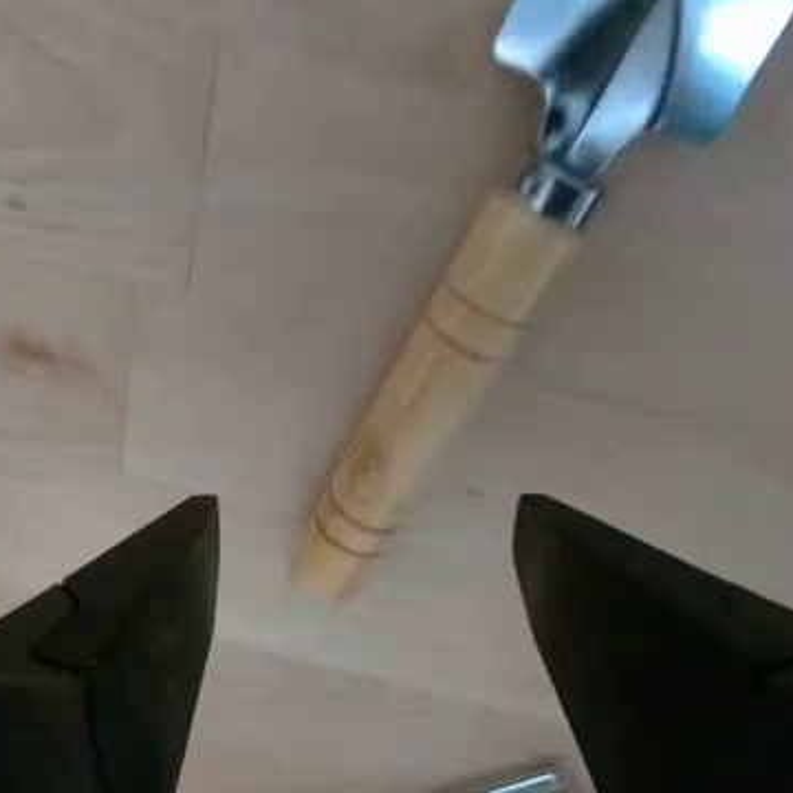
If a tag for the gripper must sit beside it facing away from the wooden-handled trowel, should it go on the gripper's left or right side? Answer: Left.
Sliding the wooden-handled trowel straight sideways in the image until it meets the wooden handle, which direction would it travel: right or left? Answer: Left.
